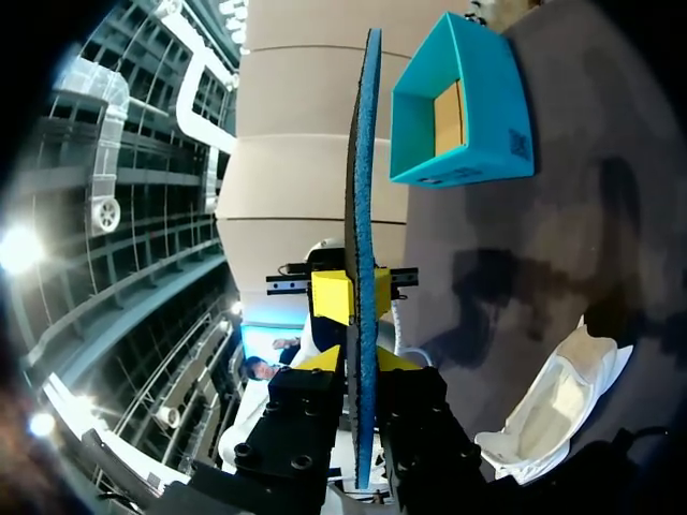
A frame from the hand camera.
Is point (x=215, y=115) nearer the camera than point (x=449, y=133), or is it the reverse? Answer: point (x=449, y=133)
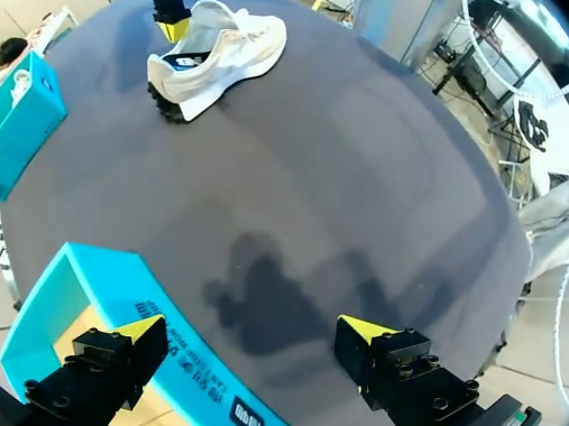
Is point (x=199, y=342) nearer the camera than point (x=131, y=396), or is it the reverse? Answer: point (x=131, y=396)
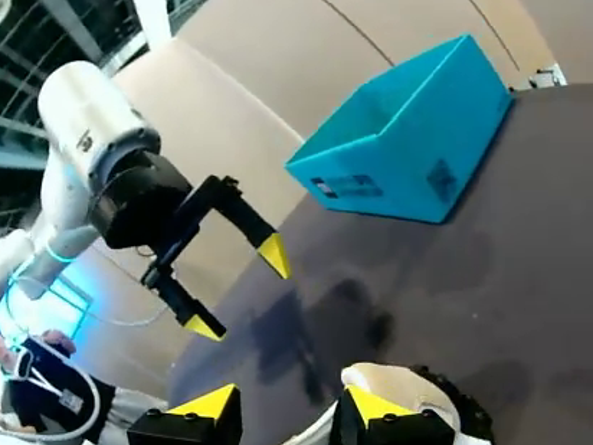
Is point (x=504, y=304) nearer the camera than point (x=235, y=105), or is it the reverse? Answer: point (x=504, y=304)
